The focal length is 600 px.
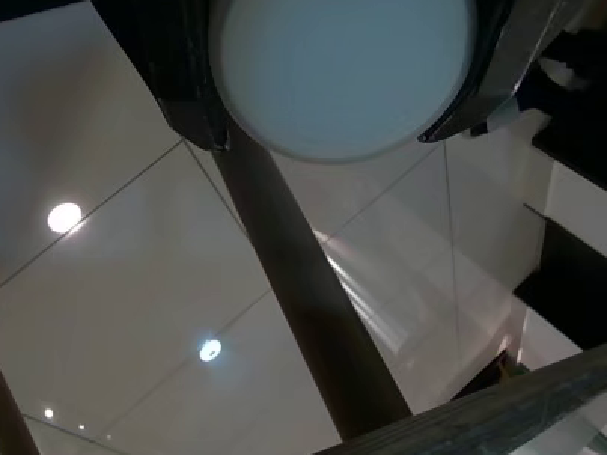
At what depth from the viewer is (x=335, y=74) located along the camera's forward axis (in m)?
0.073

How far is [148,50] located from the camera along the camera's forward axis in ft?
0.250

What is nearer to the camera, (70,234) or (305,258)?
(305,258)

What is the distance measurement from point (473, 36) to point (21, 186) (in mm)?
905

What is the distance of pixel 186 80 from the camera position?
0.081 metres

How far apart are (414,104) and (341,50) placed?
12 mm

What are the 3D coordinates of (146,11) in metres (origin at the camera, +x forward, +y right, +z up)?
(0.071, -0.019, 0.026)

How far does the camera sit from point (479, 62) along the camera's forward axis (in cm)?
8.3

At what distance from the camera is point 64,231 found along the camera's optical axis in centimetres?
95.6

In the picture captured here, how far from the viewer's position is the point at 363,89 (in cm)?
7.4

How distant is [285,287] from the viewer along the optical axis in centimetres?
44.4

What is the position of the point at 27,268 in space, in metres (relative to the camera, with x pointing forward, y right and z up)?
(0.954, -0.451, -0.067)

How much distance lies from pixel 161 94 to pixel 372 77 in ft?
0.099

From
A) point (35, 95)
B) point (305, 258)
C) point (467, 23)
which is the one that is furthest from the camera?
point (35, 95)

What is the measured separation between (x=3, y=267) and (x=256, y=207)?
0.622m

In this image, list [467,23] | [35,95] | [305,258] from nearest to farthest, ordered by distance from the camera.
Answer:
[467,23], [305,258], [35,95]

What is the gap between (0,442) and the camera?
0.713m

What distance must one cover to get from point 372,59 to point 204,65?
24mm

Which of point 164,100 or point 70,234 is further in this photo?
point 70,234

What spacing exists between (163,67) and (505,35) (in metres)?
0.045

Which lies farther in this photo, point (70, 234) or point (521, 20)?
point (70, 234)

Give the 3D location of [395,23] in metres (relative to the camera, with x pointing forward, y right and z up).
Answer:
(0.069, 0.011, 0.024)

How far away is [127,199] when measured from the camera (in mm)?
999
